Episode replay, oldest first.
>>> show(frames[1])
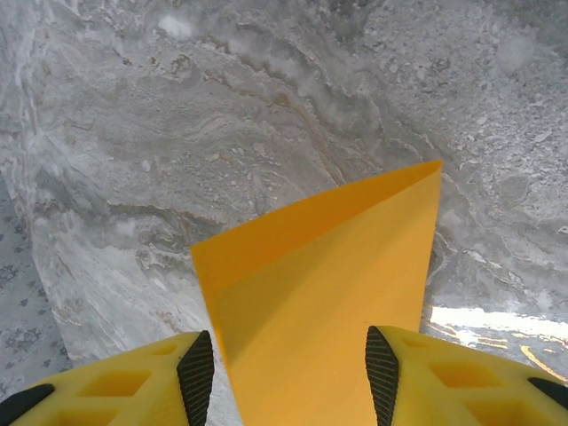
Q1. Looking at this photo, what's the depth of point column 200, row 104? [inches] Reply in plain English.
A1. The depth of point column 200, row 104 is 9.3 inches.

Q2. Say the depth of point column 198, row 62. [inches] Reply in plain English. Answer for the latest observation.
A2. Point column 198, row 62 lies at roughly 9.0 inches from the camera.

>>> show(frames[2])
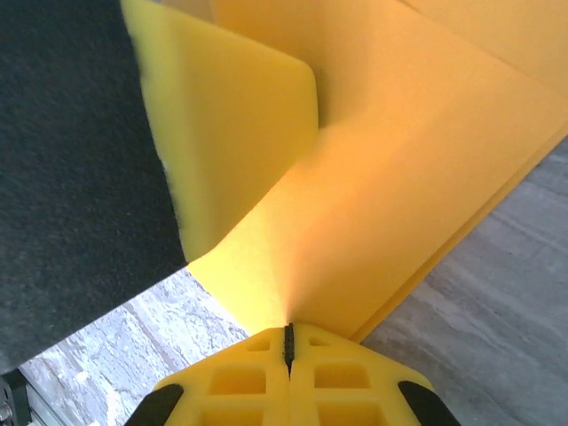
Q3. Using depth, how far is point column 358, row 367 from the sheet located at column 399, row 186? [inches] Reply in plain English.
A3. The 3D distance between point column 358, row 367 and the sheet located at column 399, row 186 comes to 1.5 inches.

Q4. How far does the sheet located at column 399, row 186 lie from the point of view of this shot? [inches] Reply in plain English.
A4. The sheet located at column 399, row 186 appears at a camera distance of 2.8 inches.

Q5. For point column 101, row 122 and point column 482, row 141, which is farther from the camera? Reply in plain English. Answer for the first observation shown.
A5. As for point column 101, row 122 and point column 482, row 141, the farther away is point column 101, row 122.

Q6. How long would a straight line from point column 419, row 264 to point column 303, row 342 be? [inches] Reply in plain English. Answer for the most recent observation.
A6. Measured point to point, point column 419, row 264 and point column 303, row 342 are 1.2 inches apart.

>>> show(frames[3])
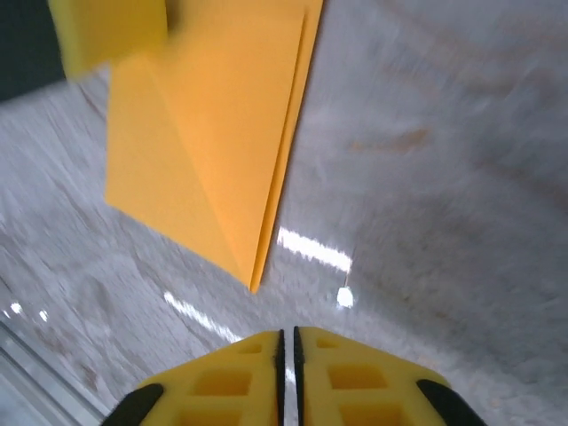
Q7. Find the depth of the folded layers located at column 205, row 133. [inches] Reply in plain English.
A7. In camera coordinates, the folded layers located at column 205, row 133 has a depth of 5.0 inches.

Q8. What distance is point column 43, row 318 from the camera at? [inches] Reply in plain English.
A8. Point column 43, row 318 sits 9.2 inches from the camera.

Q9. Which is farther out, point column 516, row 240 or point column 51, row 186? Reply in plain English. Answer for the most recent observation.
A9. As for point column 516, row 240 and point column 51, row 186, the farther away is point column 51, row 186.

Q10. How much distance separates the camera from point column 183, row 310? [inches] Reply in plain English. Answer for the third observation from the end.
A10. From where the picture was taken, point column 183, row 310 is about 12.7 inches away.

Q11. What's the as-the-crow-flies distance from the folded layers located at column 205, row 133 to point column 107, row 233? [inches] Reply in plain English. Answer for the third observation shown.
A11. The real-world distance between the folded layers located at column 205, row 133 and point column 107, row 233 is approximately 3.4 inches.

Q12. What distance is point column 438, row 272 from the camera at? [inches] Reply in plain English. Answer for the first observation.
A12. The camera is separated from point column 438, row 272 by 6.9 inches.

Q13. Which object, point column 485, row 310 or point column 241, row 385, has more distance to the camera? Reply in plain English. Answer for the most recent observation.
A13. Comparing point column 241, row 385 and point column 485, row 310, the more distant object is point column 485, row 310.

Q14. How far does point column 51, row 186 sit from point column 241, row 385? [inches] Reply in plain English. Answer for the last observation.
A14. The actual distance between point column 241, row 385 and point column 51, row 186 is close to 7.0 inches.

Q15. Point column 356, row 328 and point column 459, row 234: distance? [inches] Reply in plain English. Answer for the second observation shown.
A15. Point column 459, row 234 lies at a distance from point column 356, row 328 of about 1.3 inches.

